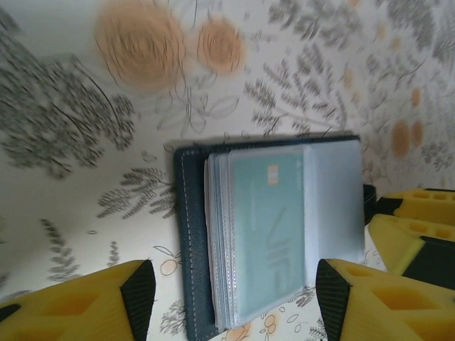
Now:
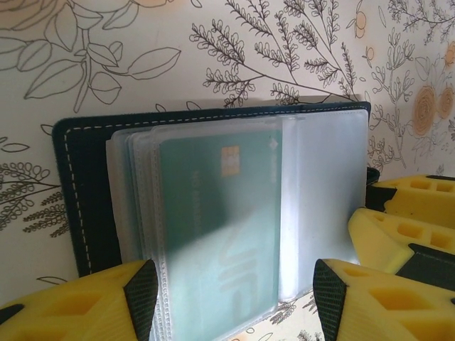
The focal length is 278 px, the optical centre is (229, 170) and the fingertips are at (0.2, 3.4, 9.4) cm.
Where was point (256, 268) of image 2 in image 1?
[289, 255]
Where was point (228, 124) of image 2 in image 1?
[271, 150]
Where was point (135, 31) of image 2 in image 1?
[214, 88]
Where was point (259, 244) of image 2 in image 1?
[291, 236]
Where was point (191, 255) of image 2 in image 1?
[249, 239]
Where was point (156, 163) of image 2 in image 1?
[231, 175]
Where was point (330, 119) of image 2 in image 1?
[334, 147]
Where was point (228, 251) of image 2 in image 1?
[271, 239]
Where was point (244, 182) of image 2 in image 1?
[281, 190]
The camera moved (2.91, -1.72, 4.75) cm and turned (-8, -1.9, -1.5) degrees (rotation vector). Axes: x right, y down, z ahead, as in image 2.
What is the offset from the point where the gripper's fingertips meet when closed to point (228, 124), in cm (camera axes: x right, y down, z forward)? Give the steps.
Same point in image 1: (271, 150)
Lens distortion: small
Corrected for the turn = (271, 150) rotated by (8, 1.9, 1.5) degrees = (282, 111)
Disparity in x = 282 − 228 = 54 px
Pixels from centre = 282 − 229 = 53 px
Depth = (focal length × move right − pixels from centre × move ahead) ÷ disparity = (278 × 2.91 − 53 × 4.75) ÷ 54 = (808.98 − 251.75) ÷ 54 = 557.23 ÷ 54 = 10.3 cm
Right of the camera = (x − centre x) × depth ÷ focal length = (228 − 229) × 10.3 ÷ 278 = 0.0 cm
Down from the camera = (y − centre y) × depth ÷ focal length = (124 − 170) × 10.3 ÷ 278 = -1.7 cm
From the fingertips = (right, down, depth) − fingertips = (0.0, -1.7, 10.3) − (0.2, 3.4, 9.4) = (-0.2, -5.1, 0.9) cm
If I closed now, would that point be between the fingertips? no
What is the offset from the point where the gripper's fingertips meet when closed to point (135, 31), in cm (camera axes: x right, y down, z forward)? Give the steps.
Same point in image 1: (214, 88)
Lens distortion: small
Corrected for the turn = (214, 88) rotated by (8, 1.9, 1.5) degrees = (225, 44)
Disparity in x = 225 − 135 = 90 px
Pixels from centre = 225 − 229 = -4 px
Depth = (focal length × move right − pixels from centre × move ahead) ÷ disparity = (278 × 2.91 − (-4) × 4.75) ÷ 90 = (808.98 − (-19)) ÷ 90 = 827.98 ÷ 90 = 9.2 cm
Right of the camera = (x − centre x) × depth ÷ focal length = (135 − 229) × 9.2 ÷ 278 = -3.1 cm
Down from the camera = (y − centre y) × depth ÷ focal length = (31 − 170) × 9.2 ÷ 278 = -4.6 cm
From the fingertips = (right, down, depth) − fingertips = (-3.1, -4.6, 9.2) − (0.2, 3.4, 9.4) = (-3.3, -8.0, -0.2) cm
If I closed now, would that point be between the fingertips? no
